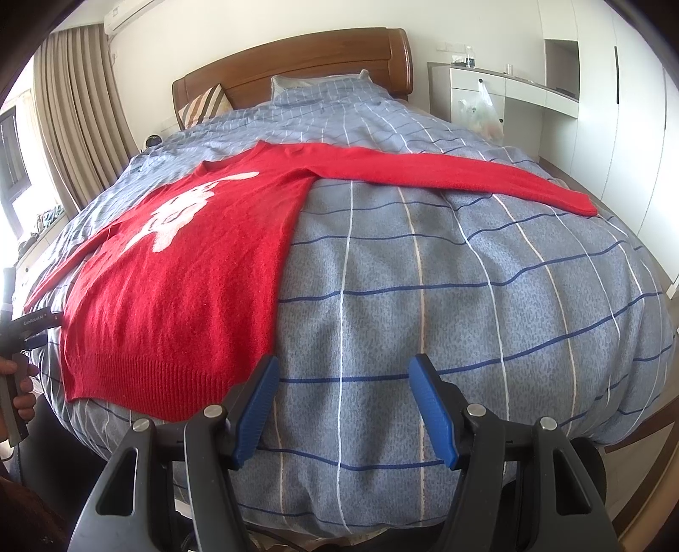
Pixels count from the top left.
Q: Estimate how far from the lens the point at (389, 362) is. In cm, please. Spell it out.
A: fourteen centimetres
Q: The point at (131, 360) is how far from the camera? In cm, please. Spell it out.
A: sixteen centimetres
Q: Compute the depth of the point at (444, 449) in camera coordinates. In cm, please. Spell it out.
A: seven centimetres
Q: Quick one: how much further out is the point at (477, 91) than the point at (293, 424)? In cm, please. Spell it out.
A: ninety-seven centimetres
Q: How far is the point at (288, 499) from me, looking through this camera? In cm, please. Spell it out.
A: thirteen centimetres
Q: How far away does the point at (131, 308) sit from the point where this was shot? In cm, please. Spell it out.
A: eighteen centimetres
